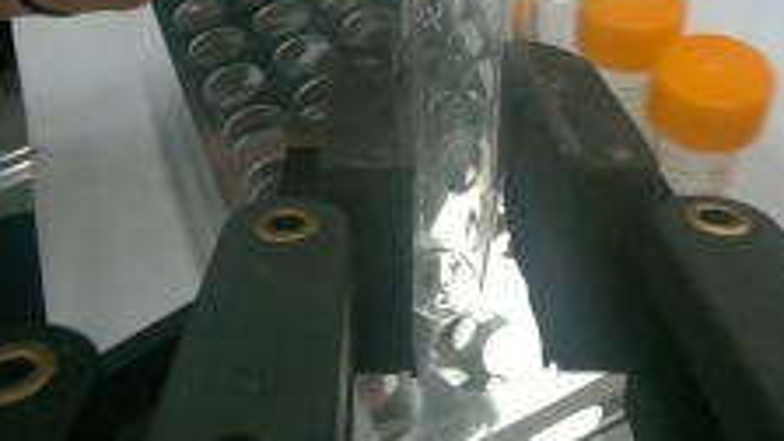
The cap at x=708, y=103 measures 0.019m across.
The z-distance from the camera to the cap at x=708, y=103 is 0.128m.
